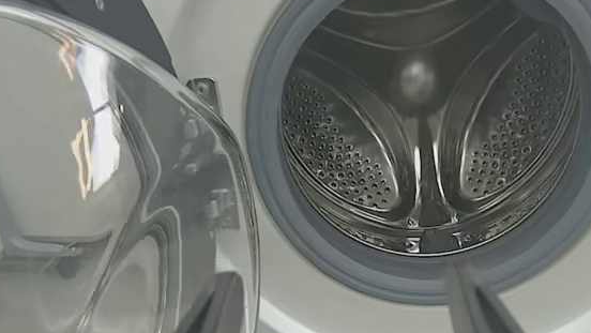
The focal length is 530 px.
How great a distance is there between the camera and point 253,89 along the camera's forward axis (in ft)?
1.554

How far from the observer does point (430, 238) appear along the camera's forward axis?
52.2 centimetres

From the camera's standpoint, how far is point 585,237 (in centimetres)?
45.8

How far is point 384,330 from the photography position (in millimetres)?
518

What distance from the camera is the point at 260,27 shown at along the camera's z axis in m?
0.453

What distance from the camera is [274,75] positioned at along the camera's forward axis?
0.466 meters

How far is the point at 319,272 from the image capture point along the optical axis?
1.693 ft
